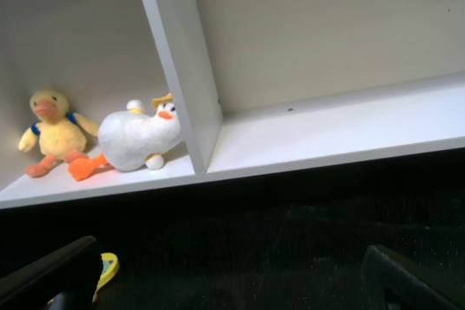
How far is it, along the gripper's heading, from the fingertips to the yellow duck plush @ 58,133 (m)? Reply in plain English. Looking down the gripper's axis, the fingertips are behind the yellow duck plush @ 58,133 by 0.313 m.
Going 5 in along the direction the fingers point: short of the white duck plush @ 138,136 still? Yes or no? yes
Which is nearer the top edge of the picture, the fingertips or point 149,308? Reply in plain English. The fingertips are closer to the top edge than point 149,308.
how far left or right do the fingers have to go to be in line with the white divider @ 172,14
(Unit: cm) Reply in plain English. The side-to-side move that centers the gripper on the white divider @ 172,14 is 6.8 cm left.
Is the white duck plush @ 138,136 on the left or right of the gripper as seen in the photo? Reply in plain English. For alignment with the white duck plush @ 138,136, the direction of travel is left.
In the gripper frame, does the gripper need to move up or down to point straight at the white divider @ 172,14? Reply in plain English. To aim directly at the white divider @ 172,14, the end effector must shift, in its own frame, up.
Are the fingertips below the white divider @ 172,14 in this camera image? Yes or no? Yes.
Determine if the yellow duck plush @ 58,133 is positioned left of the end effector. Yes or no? yes
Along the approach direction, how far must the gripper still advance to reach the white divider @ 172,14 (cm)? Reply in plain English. For the fingertips to be even with the white divider @ 172,14, the arm must advance 24.3 cm.
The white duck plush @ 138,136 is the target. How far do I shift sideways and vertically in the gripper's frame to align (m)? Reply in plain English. To line the gripper up with the white duck plush @ 138,136 in its own frame, it should move 0.120 m left and 0.063 m down.
